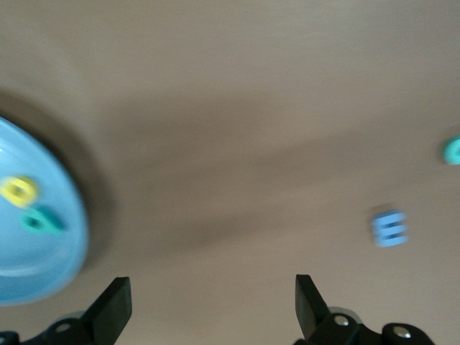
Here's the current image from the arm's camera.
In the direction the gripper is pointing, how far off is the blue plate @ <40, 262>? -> Something like 4.2 in.
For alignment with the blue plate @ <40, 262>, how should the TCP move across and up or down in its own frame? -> It's 7.1 in to the left and 1.3 in down.
